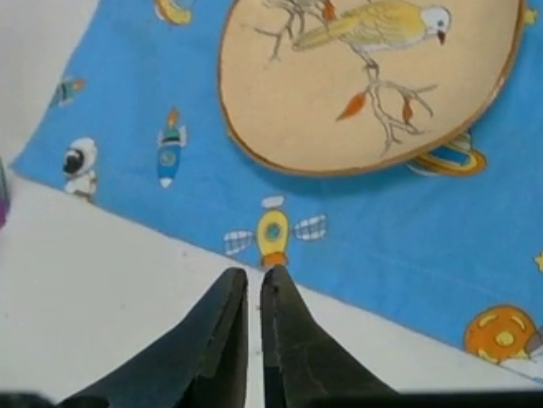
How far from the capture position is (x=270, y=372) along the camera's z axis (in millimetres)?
90

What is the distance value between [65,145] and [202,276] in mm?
186

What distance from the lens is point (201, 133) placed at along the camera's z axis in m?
0.446

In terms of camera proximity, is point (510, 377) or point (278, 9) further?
point (278, 9)

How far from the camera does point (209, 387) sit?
82 mm

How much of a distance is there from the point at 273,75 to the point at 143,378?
36.0cm

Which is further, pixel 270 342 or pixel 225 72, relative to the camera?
pixel 225 72

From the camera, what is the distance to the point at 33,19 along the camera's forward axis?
0.606 meters

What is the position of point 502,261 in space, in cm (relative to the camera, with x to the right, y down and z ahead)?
(11.6, 2.9, 32.6)

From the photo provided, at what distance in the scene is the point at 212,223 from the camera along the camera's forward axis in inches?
16.60

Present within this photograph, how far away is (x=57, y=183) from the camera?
51.1 centimetres

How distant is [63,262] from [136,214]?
2.81 inches

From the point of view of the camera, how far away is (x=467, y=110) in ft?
1.123

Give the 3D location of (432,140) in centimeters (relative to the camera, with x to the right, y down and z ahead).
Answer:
(8.5, -3.4, 34.5)

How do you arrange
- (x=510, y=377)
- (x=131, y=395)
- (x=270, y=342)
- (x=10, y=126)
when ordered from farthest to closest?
(x=10, y=126)
(x=510, y=377)
(x=270, y=342)
(x=131, y=395)

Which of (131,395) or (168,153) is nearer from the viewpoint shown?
(131,395)

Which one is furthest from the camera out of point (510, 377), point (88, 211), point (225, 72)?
point (88, 211)

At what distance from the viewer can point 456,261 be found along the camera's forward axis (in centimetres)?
33.7

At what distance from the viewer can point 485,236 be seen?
334 millimetres

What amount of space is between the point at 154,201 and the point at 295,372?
0.375m

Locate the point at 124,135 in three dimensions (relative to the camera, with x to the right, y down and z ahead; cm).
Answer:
(-10.9, -5.1, 48.9)

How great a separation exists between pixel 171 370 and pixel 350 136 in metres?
0.307

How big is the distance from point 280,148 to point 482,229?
0.129 metres
